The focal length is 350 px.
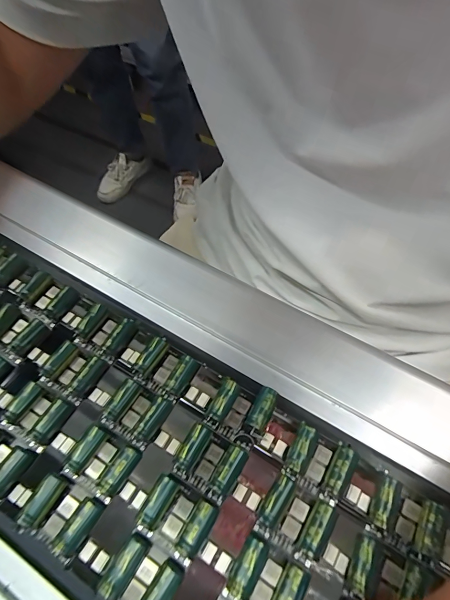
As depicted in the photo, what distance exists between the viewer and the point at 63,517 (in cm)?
14.6

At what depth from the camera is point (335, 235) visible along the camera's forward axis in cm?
29.7

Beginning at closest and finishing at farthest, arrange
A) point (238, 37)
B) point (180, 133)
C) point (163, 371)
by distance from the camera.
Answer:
point (163, 371) < point (238, 37) < point (180, 133)

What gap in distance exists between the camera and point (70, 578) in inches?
5.56

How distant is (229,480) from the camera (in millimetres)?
152

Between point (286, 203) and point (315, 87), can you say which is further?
point (286, 203)

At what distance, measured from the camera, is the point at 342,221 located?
11.48 inches

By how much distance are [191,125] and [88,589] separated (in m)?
1.173

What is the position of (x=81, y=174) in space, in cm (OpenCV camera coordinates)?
(-45.2, -39.7, 110.1)

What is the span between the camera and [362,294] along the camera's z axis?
12.09 inches

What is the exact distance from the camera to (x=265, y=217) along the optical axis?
302 mm

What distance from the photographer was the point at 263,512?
14.7 cm

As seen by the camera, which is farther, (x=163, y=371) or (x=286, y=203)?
(x=286, y=203)

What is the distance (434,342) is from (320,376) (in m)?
0.122

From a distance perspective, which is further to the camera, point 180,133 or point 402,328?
point 180,133

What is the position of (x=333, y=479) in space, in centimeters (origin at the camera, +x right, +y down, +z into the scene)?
(4.7, 7.8, 15.2)

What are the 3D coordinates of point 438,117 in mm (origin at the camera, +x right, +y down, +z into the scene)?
(121, -103, 202)

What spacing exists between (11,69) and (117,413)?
10.68 inches

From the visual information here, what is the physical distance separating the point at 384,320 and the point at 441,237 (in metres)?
0.086

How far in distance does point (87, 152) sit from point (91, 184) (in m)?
0.101

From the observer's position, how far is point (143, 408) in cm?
17.1

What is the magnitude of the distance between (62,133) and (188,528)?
108.8 centimetres

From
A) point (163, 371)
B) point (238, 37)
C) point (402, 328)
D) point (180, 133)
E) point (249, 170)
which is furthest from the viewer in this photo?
point (180, 133)
